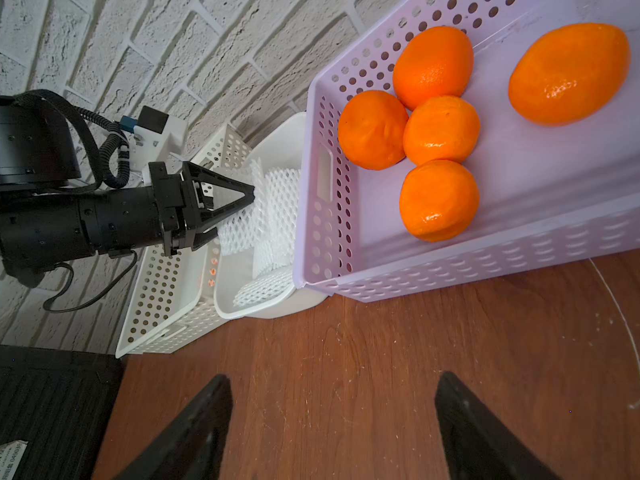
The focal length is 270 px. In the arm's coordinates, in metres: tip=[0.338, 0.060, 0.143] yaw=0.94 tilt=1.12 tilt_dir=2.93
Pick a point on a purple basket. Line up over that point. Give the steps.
Purple basket: pixel (618, 182)
Going straight down, the gripper lands at: (459, 394)
Offset right in the image ≈ 0.121 m
Offset up in the image ≈ 0.111 m
Image right, in the arm's axes = (cos(yaw), sin(yaw)) = (cos(0.94), sin(0.94)) = (0.590, 0.808)
Image up, in the arm's axes = (-sin(yaw), cos(yaw)) = (-0.808, 0.590)
Move = offset right * image right + offset up * image up = 0.121 * (0.590, 0.808) + 0.111 * (-0.808, 0.590) = (-0.018, 0.163) m
Target = tip + move = (0.338, 0.060) + (-0.018, 0.163) = (0.320, 0.223) m
Distance to move = sqrt((-0.018)^2 + 0.163^2) = 0.164 m
Lined up before moving (within 0.02 m)? 0.164 >= 0.02, so no
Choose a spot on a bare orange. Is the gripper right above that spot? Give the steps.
Bare orange: pixel (439, 201)
Going straight down, the gripper lands at: (459, 394)
Offset right in the image ≈ 0.024 m (measured parallel to the ground, though from here the point appears left of the landing spot)
Offset up in the image ≈ 0.117 m
Image right, in the arm's axes = (cos(yaw), sin(yaw)) = (cos(0.94), sin(0.94)) = (0.590, 0.808)
Image up, in the arm's axes = (-sin(yaw), cos(yaw)) = (-0.808, 0.590)
Move = offset right * image right + offset up * image up = 0.024 * (0.590, 0.808) + 0.117 * (-0.808, 0.590) = (-0.080, 0.088) m
Target = tip + move = (0.338, 0.060) + (-0.080, 0.088) = (0.258, 0.148) m
Distance to move = sqrt((-0.080)^2 + 0.088^2) = 0.119 m
Lined up (within 0.02 m)? 0.119 >= 0.02, so no
